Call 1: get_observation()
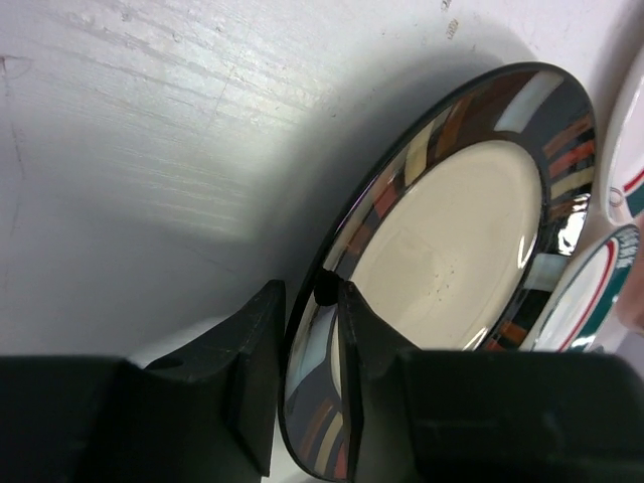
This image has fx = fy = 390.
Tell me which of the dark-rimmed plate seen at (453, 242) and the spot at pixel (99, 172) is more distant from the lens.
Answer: The dark-rimmed plate seen at (453, 242)
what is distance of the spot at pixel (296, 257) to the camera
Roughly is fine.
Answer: 6 in
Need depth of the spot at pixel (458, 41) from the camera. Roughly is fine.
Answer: 6 in
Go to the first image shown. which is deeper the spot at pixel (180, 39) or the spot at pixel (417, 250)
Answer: The spot at pixel (417, 250)
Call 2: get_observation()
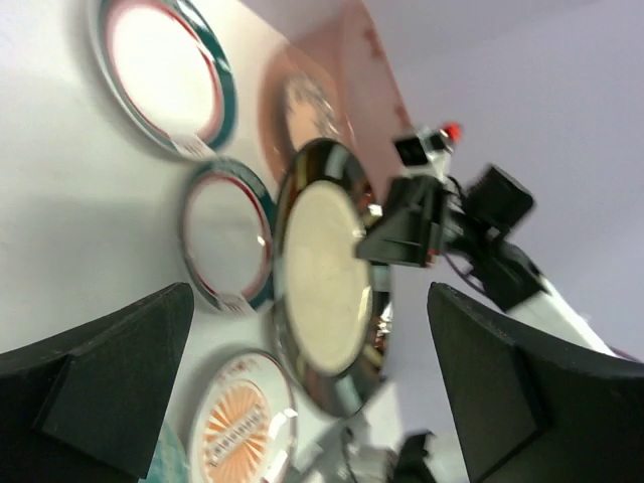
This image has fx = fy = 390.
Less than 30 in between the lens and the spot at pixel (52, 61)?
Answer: Yes
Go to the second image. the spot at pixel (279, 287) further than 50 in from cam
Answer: No
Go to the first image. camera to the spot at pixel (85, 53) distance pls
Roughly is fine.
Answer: 3 in
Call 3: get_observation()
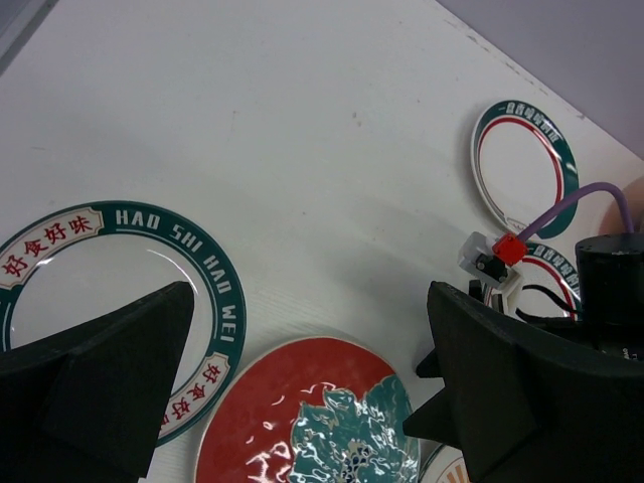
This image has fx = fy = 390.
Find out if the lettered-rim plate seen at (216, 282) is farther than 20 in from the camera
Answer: No
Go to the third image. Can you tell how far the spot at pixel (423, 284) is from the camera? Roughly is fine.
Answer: 18 in
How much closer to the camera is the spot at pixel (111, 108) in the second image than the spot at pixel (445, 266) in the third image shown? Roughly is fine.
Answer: 4 in
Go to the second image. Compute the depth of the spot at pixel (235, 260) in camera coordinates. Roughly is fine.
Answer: 19 in
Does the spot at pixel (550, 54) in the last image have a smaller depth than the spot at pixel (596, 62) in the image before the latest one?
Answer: Yes
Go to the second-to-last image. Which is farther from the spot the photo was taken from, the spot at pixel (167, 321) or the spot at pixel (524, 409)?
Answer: The spot at pixel (167, 321)
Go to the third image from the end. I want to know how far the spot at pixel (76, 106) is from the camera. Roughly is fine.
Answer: 4 in
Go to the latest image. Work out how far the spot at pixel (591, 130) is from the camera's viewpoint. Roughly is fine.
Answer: 24 in
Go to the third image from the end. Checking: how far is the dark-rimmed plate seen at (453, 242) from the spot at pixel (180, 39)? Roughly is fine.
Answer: 6 in
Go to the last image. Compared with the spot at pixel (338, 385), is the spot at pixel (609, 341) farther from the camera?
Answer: No
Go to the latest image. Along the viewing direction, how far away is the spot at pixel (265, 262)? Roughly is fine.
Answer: 15 in
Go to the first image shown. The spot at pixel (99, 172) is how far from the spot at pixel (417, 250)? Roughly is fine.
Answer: 5 in
